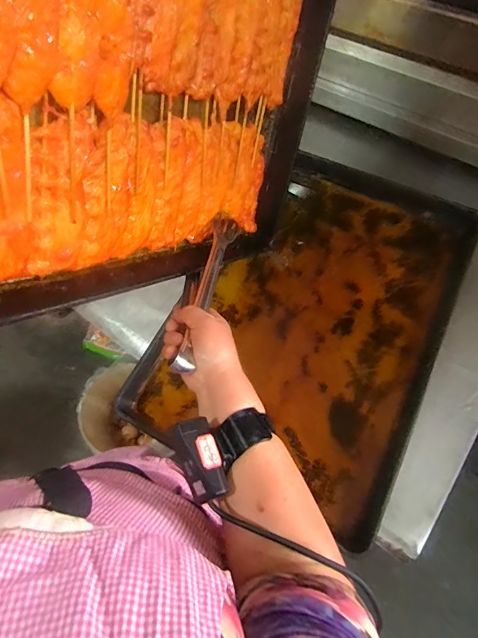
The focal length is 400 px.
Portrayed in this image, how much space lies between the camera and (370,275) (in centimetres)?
71.8

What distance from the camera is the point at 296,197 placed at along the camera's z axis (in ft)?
2.559

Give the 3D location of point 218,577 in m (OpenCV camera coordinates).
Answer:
(-0.013, 0.155, 0.247)

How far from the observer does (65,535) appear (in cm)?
24.6

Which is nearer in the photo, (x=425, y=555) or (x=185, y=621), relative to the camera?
(x=185, y=621)

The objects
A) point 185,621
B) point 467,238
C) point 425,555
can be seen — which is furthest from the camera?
point 425,555

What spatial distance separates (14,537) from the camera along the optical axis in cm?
23.4

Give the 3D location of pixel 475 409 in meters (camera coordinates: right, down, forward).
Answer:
(0.356, 0.134, 0.621)

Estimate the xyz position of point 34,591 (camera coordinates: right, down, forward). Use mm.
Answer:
(-107, 141, 209)

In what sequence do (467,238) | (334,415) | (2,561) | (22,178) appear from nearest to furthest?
1. (2,561)
2. (22,178)
3. (334,415)
4. (467,238)

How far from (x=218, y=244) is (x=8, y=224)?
0.263m

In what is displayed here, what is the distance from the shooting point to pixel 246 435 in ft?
1.235

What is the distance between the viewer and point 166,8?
364mm

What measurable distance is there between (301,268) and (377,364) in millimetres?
212

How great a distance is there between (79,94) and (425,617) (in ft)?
4.662

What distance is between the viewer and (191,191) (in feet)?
1.695

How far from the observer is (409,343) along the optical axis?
66.3cm

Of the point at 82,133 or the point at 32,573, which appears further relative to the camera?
the point at 82,133

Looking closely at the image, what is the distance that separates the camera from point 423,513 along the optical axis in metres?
0.567

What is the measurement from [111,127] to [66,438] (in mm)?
1287

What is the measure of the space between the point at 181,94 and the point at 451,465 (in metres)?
0.618

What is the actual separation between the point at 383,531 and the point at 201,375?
367mm
